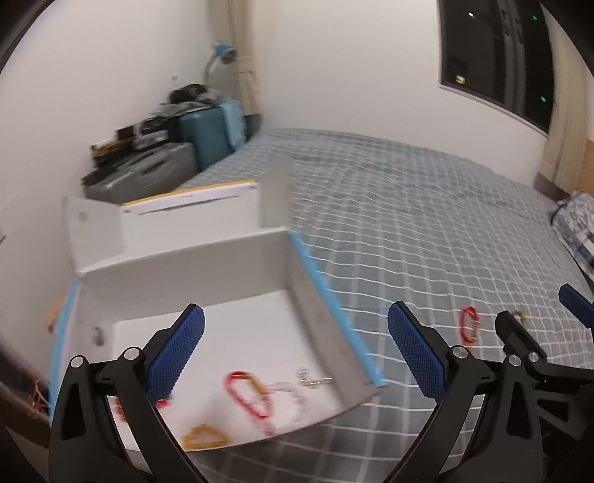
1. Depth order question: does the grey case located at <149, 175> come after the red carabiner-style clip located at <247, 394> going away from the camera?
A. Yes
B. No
A. Yes
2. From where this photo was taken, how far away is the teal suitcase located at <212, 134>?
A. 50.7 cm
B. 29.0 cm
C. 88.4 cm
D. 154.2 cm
C. 88.4 cm
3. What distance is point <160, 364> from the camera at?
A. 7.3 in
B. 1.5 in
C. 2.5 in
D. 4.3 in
C. 2.5 in
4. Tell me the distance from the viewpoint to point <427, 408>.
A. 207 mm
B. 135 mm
A. 207 mm
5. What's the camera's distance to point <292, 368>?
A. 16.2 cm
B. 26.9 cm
B. 26.9 cm
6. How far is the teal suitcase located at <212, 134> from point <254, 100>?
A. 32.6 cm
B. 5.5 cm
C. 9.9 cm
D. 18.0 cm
A. 32.6 cm
